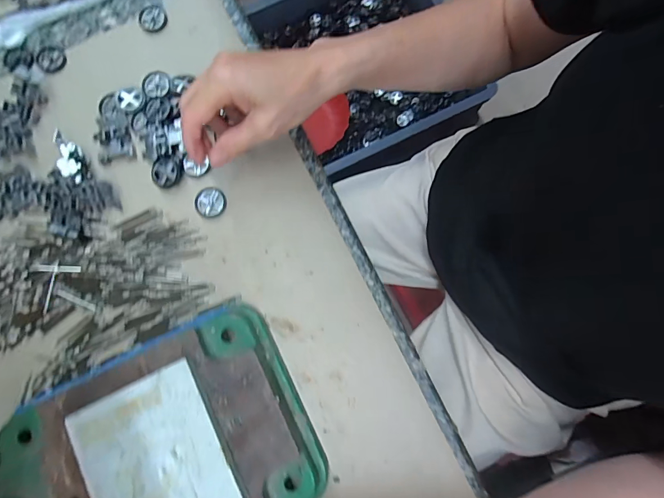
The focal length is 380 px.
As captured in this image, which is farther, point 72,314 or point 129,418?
point 72,314

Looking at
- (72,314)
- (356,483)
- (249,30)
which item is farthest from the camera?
(249,30)

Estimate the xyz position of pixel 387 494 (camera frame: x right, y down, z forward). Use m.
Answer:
(0.045, 0.196, 0.308)

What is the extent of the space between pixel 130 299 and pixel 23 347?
0.097 m

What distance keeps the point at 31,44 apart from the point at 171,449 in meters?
0.414

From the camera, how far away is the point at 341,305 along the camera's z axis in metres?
0.334

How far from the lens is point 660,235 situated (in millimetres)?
277

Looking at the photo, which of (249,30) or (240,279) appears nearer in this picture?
(240,279)

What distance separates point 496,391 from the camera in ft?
1.451

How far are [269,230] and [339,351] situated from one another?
123 millimetres

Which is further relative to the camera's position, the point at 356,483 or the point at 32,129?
the point at 32,129

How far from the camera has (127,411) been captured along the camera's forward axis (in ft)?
0.904

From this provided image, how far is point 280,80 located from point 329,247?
14.2 centimetres

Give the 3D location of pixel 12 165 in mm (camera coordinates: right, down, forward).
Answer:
(-295, -77, 362)

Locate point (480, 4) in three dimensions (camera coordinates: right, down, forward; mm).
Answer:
(131, -215, 333)

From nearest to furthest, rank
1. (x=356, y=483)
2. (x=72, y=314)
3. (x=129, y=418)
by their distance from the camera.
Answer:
(x=129, y=418) < (x=356, y=483) < (x=72, y=314)

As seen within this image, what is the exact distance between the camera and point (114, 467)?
270 mm

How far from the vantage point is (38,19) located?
0.387m

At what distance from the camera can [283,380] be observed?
1.033ft

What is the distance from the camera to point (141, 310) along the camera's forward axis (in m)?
0.339

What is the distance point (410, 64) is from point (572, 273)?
218 millimetres

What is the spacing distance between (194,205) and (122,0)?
0.232 metres

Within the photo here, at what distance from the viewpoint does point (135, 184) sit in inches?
14.02
